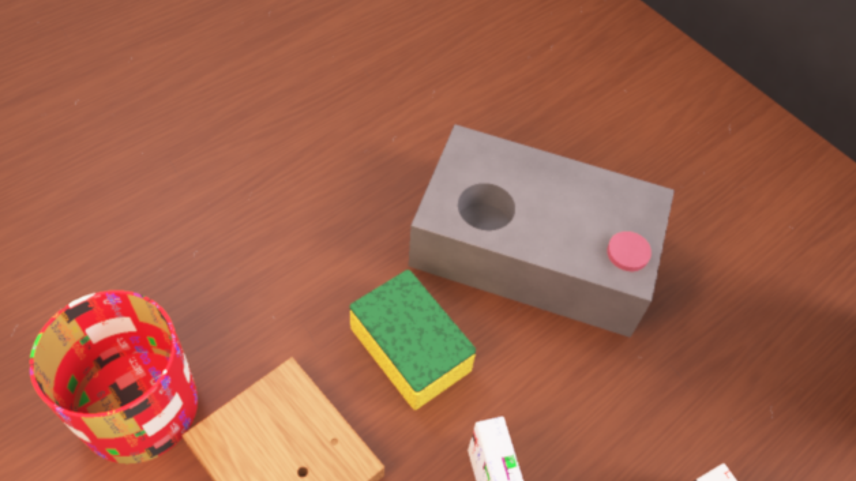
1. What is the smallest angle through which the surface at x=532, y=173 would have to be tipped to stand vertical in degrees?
90
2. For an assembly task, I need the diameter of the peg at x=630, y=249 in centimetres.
3.2
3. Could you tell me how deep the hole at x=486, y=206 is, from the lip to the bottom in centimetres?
2.8
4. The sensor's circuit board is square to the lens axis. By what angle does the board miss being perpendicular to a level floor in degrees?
57
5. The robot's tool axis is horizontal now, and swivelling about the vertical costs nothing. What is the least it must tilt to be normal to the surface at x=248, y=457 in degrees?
90
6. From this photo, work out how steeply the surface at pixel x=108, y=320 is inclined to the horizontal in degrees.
89
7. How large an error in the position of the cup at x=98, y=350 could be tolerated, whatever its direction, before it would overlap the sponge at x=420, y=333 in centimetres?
11.9
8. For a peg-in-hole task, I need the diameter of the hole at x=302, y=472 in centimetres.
0.8
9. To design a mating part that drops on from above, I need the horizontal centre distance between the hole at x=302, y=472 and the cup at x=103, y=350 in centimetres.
13.2
